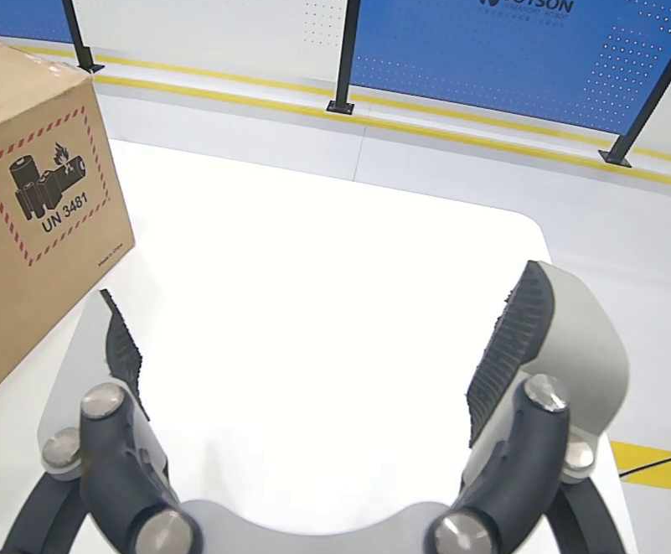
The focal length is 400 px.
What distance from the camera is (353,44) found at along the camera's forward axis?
1.948 m

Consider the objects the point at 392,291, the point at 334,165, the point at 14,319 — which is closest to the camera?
the point at 14,319

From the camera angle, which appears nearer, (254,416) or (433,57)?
(254,416)

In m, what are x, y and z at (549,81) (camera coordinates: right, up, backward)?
(1.057, 0.948, -1.925)

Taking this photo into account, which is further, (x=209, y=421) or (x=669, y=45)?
(x=669, y=45)

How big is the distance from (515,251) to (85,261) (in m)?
0.428

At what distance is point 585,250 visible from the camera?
4.901 feet

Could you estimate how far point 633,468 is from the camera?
2.944 feet

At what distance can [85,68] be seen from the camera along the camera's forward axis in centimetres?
215.8

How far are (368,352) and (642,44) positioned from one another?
2.255 meters

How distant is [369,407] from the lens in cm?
31.1

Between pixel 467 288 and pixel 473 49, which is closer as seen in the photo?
pixel 467 288

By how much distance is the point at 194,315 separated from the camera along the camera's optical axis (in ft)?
1.151

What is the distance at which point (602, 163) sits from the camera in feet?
6.600

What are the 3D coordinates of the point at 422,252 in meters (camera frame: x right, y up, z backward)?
(0.090, 0.021, -0.437)

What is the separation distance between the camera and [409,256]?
43.1 cm

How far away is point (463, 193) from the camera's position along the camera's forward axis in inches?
65.69

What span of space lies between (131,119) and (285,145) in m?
0.732

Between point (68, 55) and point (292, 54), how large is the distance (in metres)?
1.295

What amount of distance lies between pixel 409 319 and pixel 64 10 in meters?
2.631

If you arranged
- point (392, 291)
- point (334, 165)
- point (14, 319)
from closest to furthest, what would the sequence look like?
point (14, 319) < point (392, 291) < point (334, 165)

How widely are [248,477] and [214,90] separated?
7.098ft

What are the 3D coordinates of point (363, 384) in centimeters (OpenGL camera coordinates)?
(2.0, -8.6, -32.3)
